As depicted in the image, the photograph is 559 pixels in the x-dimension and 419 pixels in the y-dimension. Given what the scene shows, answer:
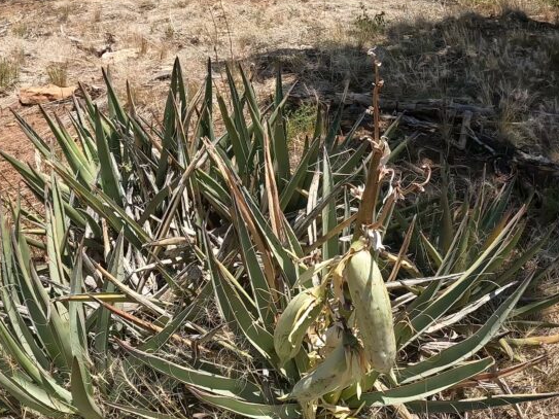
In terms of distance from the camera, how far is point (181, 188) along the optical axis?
2.50 m

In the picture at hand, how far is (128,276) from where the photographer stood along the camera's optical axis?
239 cm

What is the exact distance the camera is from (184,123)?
285 centimetres

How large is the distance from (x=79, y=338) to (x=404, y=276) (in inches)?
53.0

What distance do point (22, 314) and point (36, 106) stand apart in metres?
3.66

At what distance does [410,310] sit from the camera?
2.11 m

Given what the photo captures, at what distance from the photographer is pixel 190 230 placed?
2.59 metres

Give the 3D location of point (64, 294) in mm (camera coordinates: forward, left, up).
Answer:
(2245, 855, -339)

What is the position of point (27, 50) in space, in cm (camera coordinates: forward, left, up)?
(705, 317, 199)

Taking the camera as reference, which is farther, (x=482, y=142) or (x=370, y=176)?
(x=482, y=142)

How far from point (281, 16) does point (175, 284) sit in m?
6.05

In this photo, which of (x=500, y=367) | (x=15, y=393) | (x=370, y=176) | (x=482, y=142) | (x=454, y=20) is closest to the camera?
(x=370, y=176)

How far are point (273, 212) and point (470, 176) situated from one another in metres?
2.01

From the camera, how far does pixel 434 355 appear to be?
6.71 ft

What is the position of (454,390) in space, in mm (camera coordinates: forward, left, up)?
(2186, -649, -675)

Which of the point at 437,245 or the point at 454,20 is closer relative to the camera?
the point at 437,245

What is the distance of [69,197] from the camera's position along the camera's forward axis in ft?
9.12

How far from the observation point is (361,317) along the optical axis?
51.1 inches

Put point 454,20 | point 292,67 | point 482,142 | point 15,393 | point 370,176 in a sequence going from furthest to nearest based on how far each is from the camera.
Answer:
point 454,20 > point 292,67 > point 482,142 > point 15,393 > point 370,176

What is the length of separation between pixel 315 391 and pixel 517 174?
246 cm

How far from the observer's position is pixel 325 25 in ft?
22.9

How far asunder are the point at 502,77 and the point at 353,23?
2.29 metres

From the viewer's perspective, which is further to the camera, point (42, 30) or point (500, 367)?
point (42, 30)
